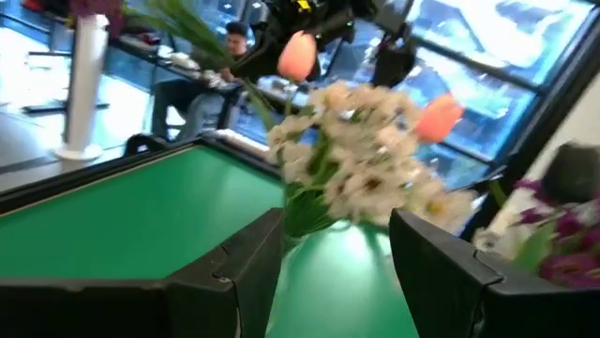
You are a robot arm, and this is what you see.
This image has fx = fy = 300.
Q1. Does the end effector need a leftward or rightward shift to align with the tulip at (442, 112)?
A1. Right

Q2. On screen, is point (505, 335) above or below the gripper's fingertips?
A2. Below

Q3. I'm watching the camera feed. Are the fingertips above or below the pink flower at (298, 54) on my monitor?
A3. Below

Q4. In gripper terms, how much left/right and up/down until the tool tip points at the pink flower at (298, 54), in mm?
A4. Left by 16 mm, up by 62 mm

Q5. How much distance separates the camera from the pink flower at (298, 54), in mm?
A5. 303 mm

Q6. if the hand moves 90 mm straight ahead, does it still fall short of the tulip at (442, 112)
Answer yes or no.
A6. Yes

